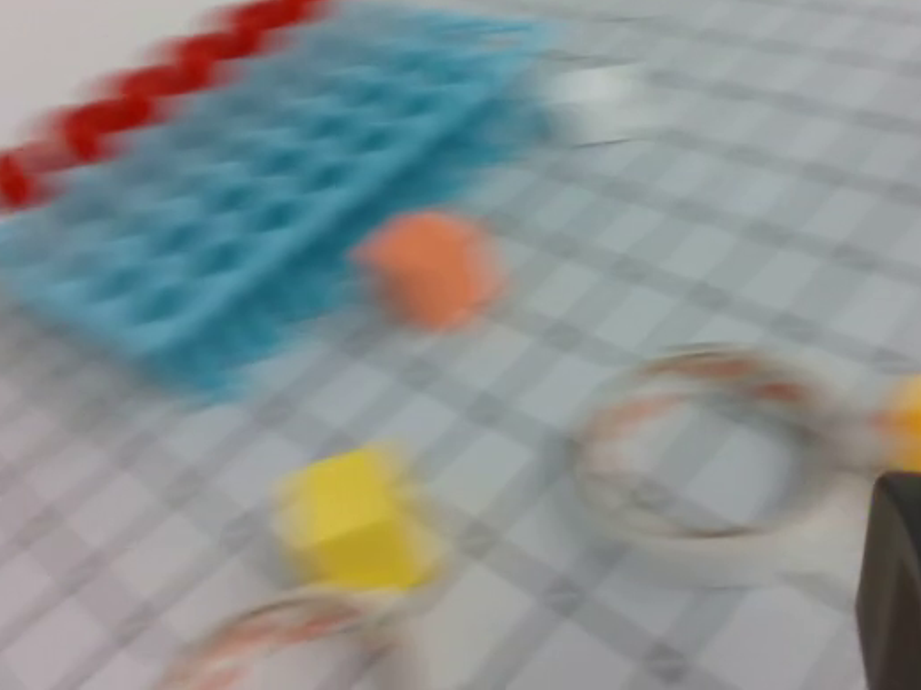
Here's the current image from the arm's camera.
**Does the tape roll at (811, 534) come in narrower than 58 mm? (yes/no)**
no

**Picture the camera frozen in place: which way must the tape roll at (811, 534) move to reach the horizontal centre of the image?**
left

